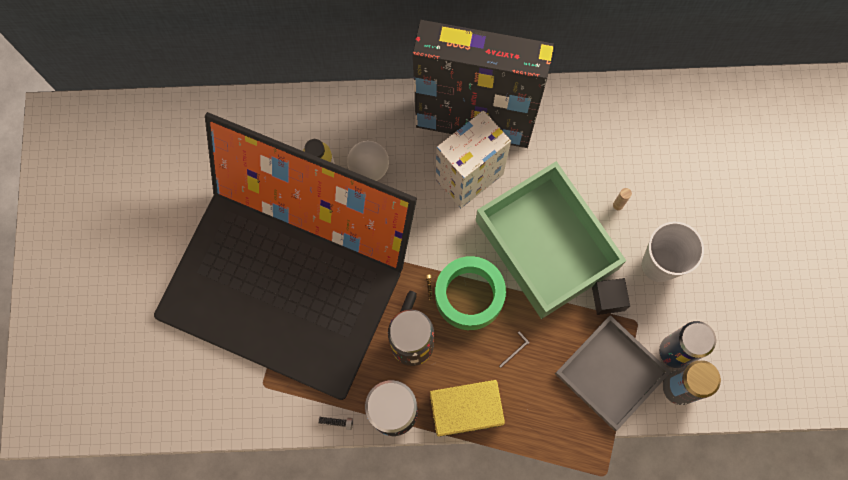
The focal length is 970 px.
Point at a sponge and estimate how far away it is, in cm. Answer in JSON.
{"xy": [467, 408], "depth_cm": 145.8}
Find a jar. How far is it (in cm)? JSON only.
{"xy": [411, 337], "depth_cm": 137.6}
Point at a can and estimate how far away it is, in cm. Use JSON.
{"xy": [391, 408], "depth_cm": 138.3}
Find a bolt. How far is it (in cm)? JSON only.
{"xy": [337, 422], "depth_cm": 147.4}
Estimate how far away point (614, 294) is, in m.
1.49
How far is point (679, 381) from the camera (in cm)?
139.1
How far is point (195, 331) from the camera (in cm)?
151.2
